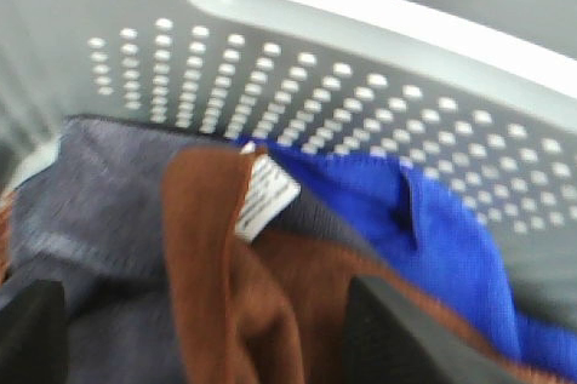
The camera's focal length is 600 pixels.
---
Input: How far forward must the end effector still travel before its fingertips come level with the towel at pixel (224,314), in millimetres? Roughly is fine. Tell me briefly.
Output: About 37mm along the axis.
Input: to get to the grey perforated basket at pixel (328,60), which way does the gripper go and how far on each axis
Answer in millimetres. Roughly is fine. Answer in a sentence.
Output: Move the gripper 34mm right, 41mm up and 60mm forward.
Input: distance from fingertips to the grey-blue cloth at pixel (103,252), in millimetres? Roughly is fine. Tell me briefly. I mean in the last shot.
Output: Roughly 90mm.
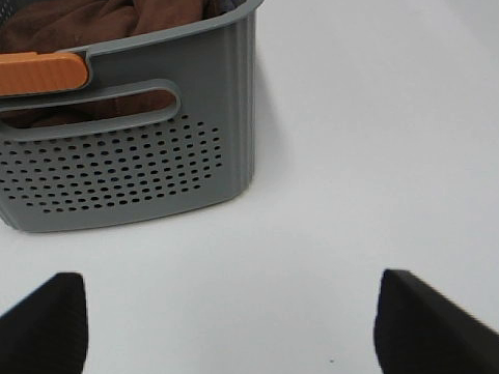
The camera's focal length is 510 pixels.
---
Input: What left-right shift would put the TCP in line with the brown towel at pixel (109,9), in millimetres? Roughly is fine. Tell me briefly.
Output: Looks like 110mm left.
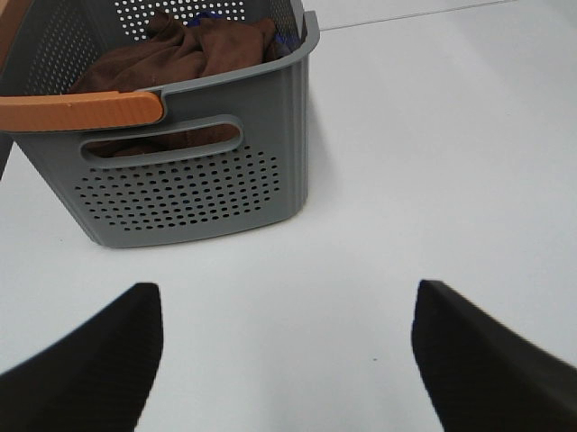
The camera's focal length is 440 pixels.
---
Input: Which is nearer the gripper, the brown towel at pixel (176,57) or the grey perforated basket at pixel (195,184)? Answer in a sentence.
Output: My pick is the grey perforated basket.
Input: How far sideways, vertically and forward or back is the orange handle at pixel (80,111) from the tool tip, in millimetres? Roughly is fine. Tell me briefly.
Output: 137mm left, 19mm up and 205mm forward in the hand's frame.
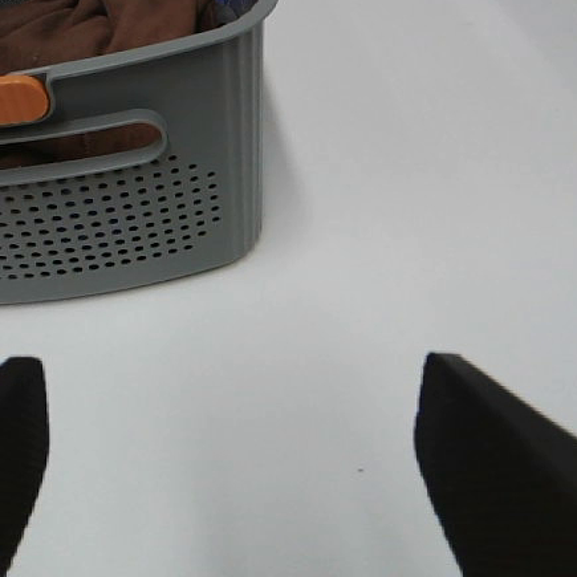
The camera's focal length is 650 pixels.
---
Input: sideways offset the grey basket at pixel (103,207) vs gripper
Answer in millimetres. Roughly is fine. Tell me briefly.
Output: Probably 71mm left.
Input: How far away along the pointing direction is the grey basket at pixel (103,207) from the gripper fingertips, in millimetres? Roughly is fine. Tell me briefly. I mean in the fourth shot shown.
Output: Roughly 260mm.
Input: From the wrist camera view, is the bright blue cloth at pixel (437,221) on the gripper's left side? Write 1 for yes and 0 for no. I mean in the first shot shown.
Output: 0
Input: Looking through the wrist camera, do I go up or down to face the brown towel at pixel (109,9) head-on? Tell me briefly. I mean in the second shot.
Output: Up in the wrist-cam view.
